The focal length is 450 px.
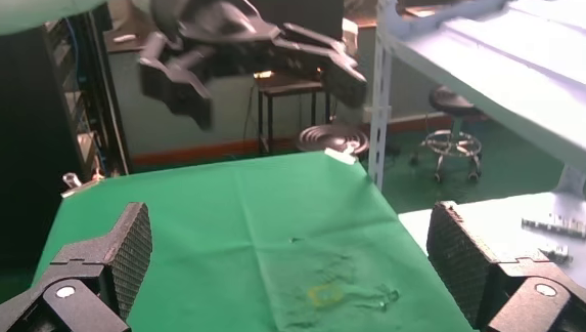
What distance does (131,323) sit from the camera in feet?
1.761

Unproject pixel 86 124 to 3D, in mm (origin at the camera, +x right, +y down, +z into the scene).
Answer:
(-833, -167, 1755)

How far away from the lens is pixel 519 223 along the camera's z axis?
2.716 ft

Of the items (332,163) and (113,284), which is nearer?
(113,284)

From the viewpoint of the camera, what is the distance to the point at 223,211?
74.8 cm

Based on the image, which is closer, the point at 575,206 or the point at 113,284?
the point at 113,284

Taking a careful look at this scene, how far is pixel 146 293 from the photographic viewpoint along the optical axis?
58.1 centimetres

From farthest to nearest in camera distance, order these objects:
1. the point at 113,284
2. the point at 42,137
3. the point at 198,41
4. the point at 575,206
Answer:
the point at 42,137
the point at 575,206
the point at 198,41
the point at 113,284

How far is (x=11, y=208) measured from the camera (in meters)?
1.615

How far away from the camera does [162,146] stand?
8.045 feet

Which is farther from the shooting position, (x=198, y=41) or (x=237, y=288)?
(x=237, y=288)

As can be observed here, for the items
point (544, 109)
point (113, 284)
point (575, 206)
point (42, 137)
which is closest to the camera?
point (113, 284)

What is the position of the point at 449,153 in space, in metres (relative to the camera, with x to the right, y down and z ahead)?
(0.825, -0.065, 2.426)

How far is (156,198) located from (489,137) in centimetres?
248.3

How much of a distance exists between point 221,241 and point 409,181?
1834 mm

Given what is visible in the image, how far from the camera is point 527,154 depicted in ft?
8.640

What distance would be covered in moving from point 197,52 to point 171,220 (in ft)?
1.379

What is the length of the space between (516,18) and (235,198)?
55.0cm

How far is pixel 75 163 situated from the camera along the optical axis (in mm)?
1588

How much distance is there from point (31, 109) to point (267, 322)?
1.319 meters

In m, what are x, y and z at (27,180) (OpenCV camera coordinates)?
(-0.981, 0.054, 1.579)

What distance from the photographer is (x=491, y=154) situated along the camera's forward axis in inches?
103.52

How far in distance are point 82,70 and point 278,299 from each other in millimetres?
1502
